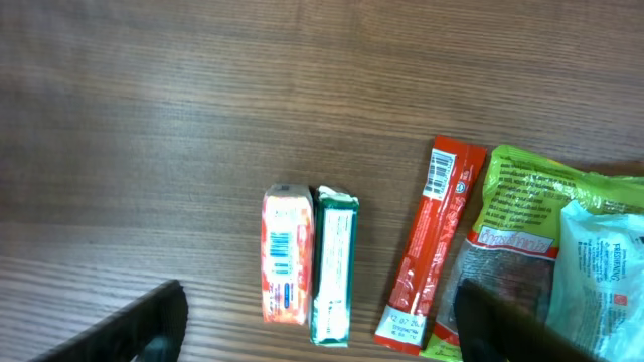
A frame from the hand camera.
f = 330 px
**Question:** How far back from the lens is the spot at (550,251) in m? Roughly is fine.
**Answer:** It's about 0.21 m away.

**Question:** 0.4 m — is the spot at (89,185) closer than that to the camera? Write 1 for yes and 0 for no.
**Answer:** 1

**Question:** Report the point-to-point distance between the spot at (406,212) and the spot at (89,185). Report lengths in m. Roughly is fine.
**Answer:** Straight line: 0.22 m.

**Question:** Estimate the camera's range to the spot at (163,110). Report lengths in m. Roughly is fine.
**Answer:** Maybe 0.22 m.

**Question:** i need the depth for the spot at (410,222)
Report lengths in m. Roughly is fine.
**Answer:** Its depth is about 0.23 m.

